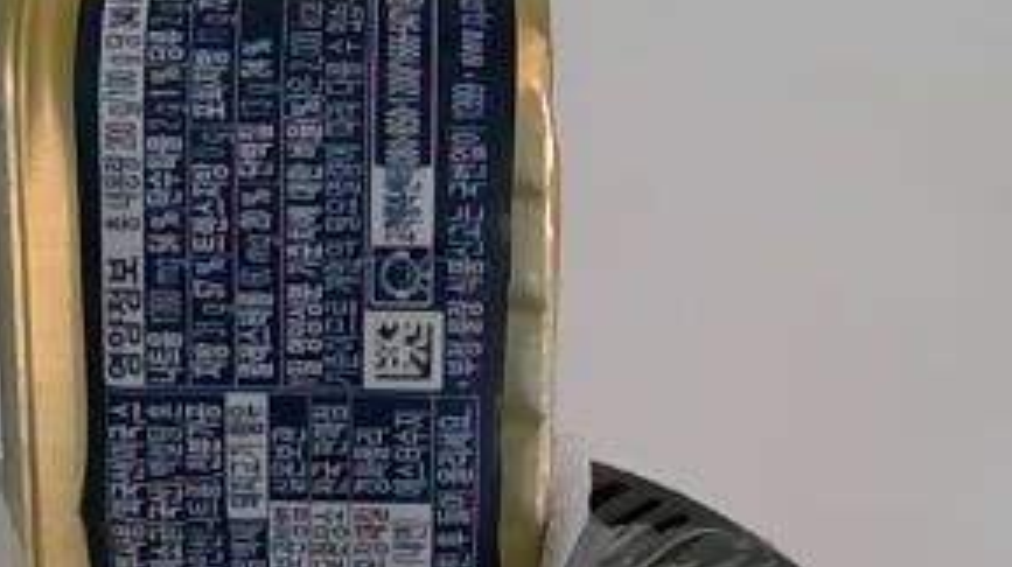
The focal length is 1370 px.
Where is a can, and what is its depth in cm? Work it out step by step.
Pixel: (299, 351)
Edge pixels: (0, 421), (556, 397)
Size in pixels = sqrt((556 - 0)**2 + (421 - 397)**2) = 557 px
Real size ~ 4.6 cm
Depth = focal length * real size / size in pixels = 1370 * 4.6 / 557 = 11.3 cm
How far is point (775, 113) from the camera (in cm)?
63.3
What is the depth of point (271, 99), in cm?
10.9
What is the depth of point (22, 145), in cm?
10.9
